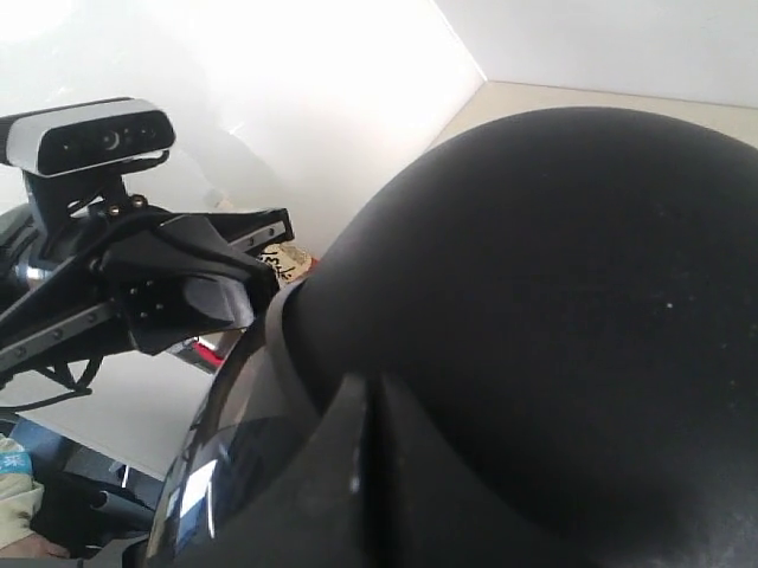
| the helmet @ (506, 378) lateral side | right |
